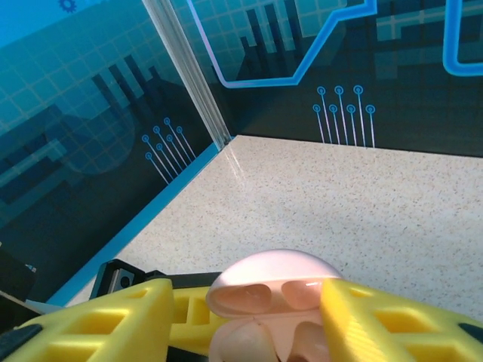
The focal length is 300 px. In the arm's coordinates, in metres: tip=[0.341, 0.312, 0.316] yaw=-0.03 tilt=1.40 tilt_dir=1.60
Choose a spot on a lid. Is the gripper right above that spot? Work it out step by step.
Lid: at (279, 280)
Going straight down, the gripper lands at: (248, 295)
Offset right in the image ~ 0.011 m
Offset up in the image ~ 0.002 m
Image right, in the arm's axes = (cos(yaw), sin(yaw)) = (cos(-0.03), sin(-0.03)) = (1.000, -0.030)
Image up, in the arm's axes = (-sin(yaw), cos(yaw)) = (0.030, 1.000)
Move = offset right * image right + offset up * image up = 0.011 * (1.000, -0.030) + 0.002 * (0.030, 1.000) = (0.011, 0.002) m
Goal = tip + move = (0.341, 0.312) + (0.011, 0.002) = (0.352, 0.314) m
Distance to move = sqrt(0.011**2 + 0.002**2) = 0.011 m
Lined up (within 0.02 m)? 0.011 < 0.02, so yes
